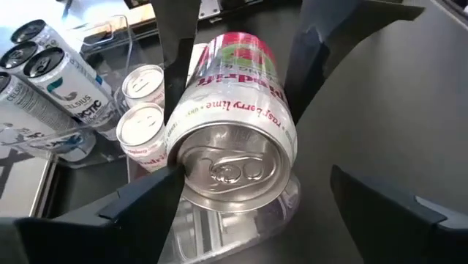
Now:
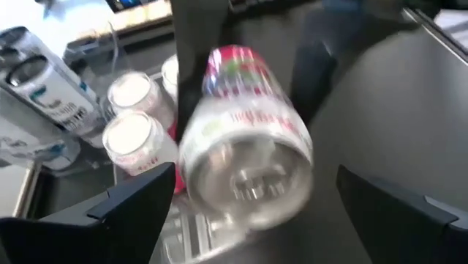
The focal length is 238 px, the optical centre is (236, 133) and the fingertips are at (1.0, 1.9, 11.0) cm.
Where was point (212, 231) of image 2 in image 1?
[223, 227]
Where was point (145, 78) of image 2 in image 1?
[158, 70]
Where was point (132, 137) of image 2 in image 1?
[144, 129]
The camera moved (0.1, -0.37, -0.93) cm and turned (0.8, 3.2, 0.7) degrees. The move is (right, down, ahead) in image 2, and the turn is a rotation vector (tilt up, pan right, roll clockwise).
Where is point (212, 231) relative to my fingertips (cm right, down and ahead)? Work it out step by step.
In image 1: (223, 227)
Lens distortion: small
With the camera's turn undone = (223, 227) rotated by (-0.8, -3.2, -0.7) degrees = (211, 232)
Disparity in x = 211 - 212 = -1 px, too small to triangulate
Depth by eye ≈ 30.8 cm
Right of the camera = (x - centre x) × depth / focal length = (212 - 236) × 30.8 / 238 = -3.1 cm
Down from the camera = (y - centre y) × depth / focal length = (231 - 133) × 30.8 / 238 = 12.7 cm
Offset = (right, down, depth) - fingertips = (-3.1, 12.7, 30.8) - (1.0, 1.9, 11.0) = (-4.1, 10.8, 19.8) cm
If I closed now, would that point be between the fingertips? no
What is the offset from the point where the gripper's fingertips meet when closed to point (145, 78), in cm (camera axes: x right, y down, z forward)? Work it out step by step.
In image 1: (158, 70)
Lens distortion: small
With the camera's turn undone = (158, 70) rotated by (-0.8, -3.2, -0.7) degrees = (143, 73)
Disparity in y = 73 - 78 = -5 px, too small to triangulate
Depth by eye ≈ 30.5 cm
Right of the camera ≈ -11.8 cm
Down from the camera ≈ -7.2 cm
Offset = (right, down, depth) - fingertips = (-11.8, -7.2, 30.5) - (1.0, 1.9, 11.0) = (-12.8, -9.1, 19.5) cm
If I closed now, would that point be between the fingertips? no
